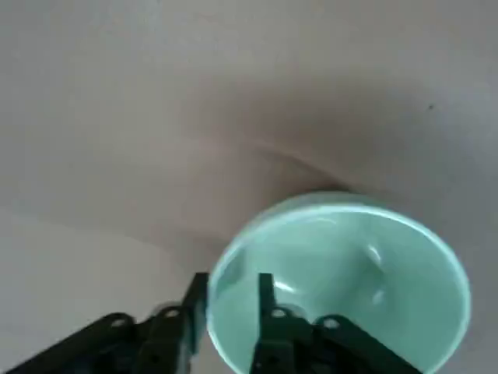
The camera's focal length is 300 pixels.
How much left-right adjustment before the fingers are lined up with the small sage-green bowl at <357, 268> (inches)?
2.8 in right, more or less.
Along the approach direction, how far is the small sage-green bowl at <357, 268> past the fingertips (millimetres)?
That'd be 25 mm.
